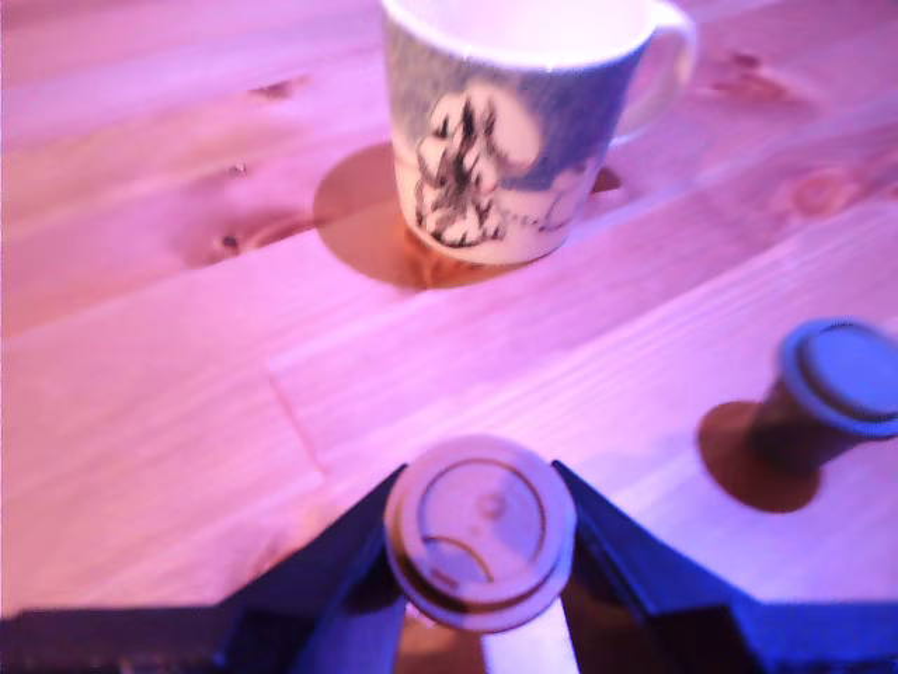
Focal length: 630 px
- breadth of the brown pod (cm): 3
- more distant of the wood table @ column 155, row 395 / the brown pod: wood table
